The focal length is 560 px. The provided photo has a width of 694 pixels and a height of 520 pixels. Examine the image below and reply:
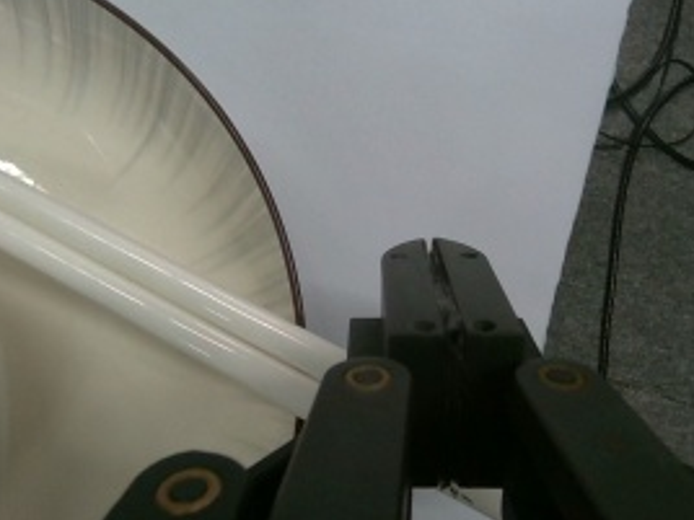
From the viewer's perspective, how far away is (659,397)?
2.746ft

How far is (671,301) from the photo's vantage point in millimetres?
856

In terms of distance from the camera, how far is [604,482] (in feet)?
0.173

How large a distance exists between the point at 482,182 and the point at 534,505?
9.8 cm

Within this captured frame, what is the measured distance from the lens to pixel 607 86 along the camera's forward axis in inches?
6.16

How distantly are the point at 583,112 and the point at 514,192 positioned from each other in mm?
32

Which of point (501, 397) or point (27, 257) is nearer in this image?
point (501, 397)

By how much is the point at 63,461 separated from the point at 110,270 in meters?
0.043

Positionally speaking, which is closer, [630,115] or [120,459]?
[120,459]

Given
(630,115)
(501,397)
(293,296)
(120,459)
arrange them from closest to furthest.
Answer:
(501,397) → (293,296) → (120,459) → (630,115)

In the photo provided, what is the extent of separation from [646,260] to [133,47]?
2.971 feet

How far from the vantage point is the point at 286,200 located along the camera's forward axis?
0.147m

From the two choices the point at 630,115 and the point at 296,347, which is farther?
the point at 630,115

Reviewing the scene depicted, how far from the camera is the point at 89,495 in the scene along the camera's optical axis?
126mm

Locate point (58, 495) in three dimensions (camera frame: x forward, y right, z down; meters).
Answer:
(0.126, -0.062, 0.051)

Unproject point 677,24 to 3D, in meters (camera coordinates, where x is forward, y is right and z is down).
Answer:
(0.913, 0.561, -0.401)

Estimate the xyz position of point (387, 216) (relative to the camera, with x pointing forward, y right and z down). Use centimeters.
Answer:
(14.8, 1.1, -1.2)

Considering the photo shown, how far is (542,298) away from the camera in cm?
14.8

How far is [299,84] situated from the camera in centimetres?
15.1

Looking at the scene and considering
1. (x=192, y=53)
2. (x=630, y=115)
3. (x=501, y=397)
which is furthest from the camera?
(x=630, y=115)

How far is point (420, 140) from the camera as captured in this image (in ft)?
0.497

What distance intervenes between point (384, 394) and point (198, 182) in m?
0.077
